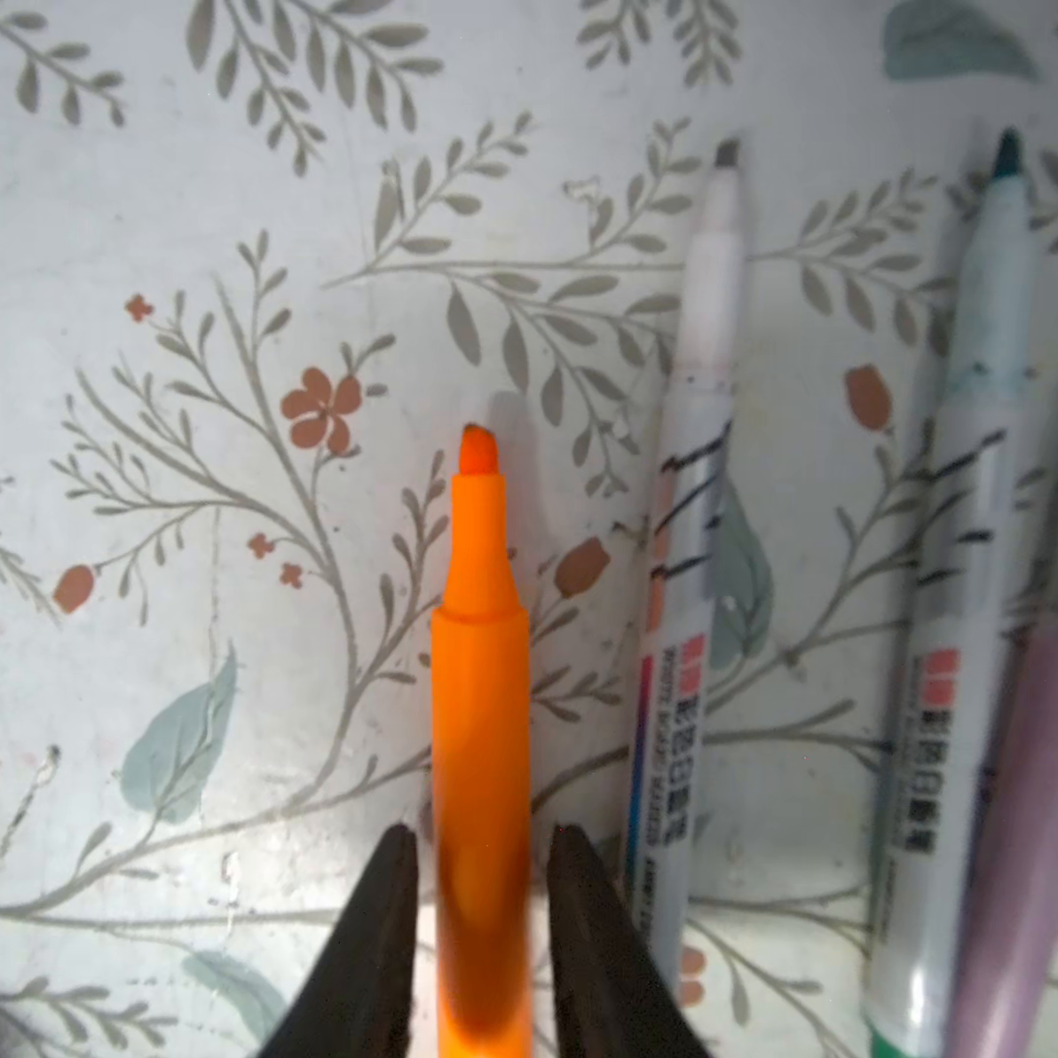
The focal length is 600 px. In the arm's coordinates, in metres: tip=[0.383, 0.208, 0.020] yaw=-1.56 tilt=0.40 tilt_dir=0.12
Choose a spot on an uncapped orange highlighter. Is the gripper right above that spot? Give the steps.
Uncapped orange highlighter: at (483, 702)
Going straight down, the gripper lands at: (480, 860)
Gap right in the picture ≈ 0.001 m
Gap up in the picture ≈ 0.026 m
Picture right, in the arm's axes = (cos(yaw), sin(yaw)) = (cos(-1.56), sin(-1.56)) = (0.011, -1.000)
Picture up, in the arm's axes = (-sin(yaw), cos(yaw)) = (1.000, 0.011)
Move = gap right * picture right + gap up * picture up = 0.001 * (0.011, -1.000) + 0.026 * (1.000, 0.011) = (0.026, -0.001) m
Target = tip + move = (0.383, 0.208) + (0.026, -0.001) = (0.409, 0.207) m
Length of the move = sqrt(0.026^2 + (-0.001)^2) = 0.026 m
Lined up (within 0.02 m)? 0.026 >= 0.02, so no
